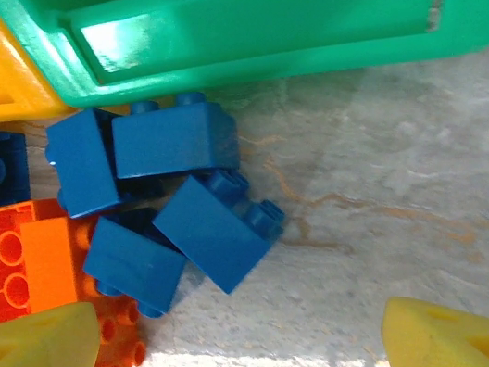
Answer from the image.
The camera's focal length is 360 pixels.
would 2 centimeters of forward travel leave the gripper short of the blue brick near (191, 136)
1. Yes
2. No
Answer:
1
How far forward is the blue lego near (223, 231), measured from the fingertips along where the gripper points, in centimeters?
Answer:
1.8 centimeters
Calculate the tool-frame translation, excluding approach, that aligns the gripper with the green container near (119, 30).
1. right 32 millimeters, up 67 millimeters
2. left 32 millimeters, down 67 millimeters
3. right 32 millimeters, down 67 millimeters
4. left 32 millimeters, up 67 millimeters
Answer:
4
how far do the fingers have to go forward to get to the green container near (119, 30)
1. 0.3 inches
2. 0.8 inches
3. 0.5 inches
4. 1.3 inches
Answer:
4
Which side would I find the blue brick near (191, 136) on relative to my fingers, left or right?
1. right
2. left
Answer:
2
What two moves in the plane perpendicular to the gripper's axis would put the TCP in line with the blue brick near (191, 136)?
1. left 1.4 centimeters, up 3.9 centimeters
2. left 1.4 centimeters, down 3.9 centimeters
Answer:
1
